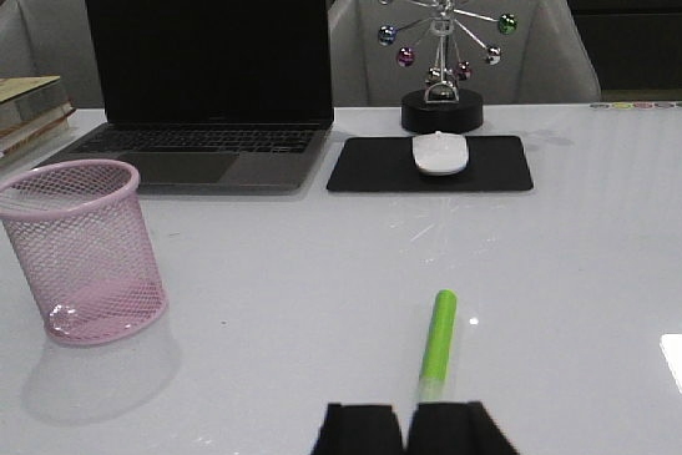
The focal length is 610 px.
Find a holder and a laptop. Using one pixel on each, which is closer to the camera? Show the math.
Holder: at (85, 251), depth ≈ 38.1 cm
Laptop: at (205, 87), depth ≈ 78.0 cm
Compare the depths: 38.1 < 78.0
Closer to the camera: holder
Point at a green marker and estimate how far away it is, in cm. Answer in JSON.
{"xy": [437, 342], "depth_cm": 38.0}
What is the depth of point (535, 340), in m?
0.400
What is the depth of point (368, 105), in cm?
102.2
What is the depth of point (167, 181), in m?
0.628
